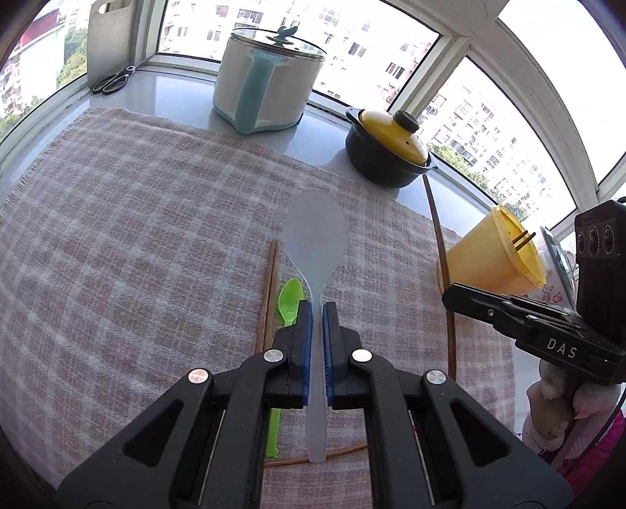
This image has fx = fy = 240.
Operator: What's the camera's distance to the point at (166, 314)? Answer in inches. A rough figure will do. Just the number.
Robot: 7
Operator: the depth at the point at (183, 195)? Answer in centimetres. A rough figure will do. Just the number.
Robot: 25
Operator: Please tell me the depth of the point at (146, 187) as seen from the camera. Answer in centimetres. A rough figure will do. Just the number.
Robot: 23
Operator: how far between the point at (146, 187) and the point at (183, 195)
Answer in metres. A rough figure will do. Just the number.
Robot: 0.05
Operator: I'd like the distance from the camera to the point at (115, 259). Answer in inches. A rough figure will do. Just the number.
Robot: 7
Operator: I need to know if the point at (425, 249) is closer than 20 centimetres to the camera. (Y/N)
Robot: N
